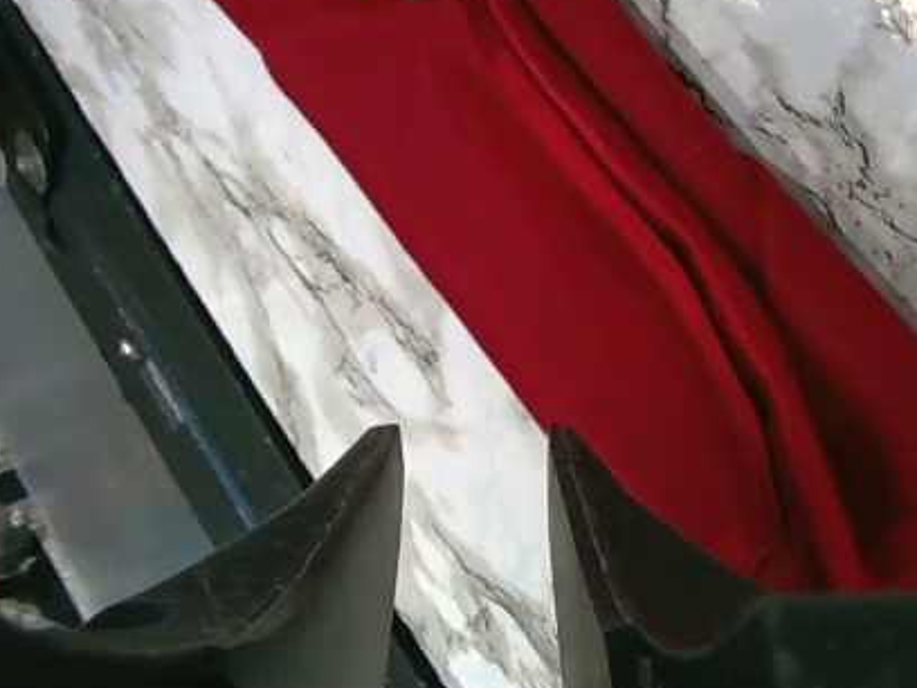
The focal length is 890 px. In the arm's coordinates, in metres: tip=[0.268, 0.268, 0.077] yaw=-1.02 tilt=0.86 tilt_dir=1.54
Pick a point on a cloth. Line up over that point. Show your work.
Cloth: pixel (641, 279)
Spot straight below the gripper: (657, 345)
Offset right in the picture ≈ -0.005 m
Offset up in the picture ≈ 0.013 m
Picture right, in the arm's axes = (cos(yaw), sin(yaw)) = (cos(-1.02), sin(-1.02)) = (0.523, -0.852)
Picture up, in the arm's axes = (-sin(yaw), cos(yaw)) = (0.852, 0.523)
Move = offset right * picture right + offset up * picture up = -0.005 * (0.523, -0.852) + 0.013 * (0.852, 0.523) = (0.008, 0.011) m
New position = tip + move = (0.268, 0.268) + (0.008, 0.011) = (0.276, 0.279) m
Length of the move = sqrt(0.008^2 + 0.011^2) = 0.014 m
Lined up before moving (within 0.02 m)? 0.014 < 0.02, so yes
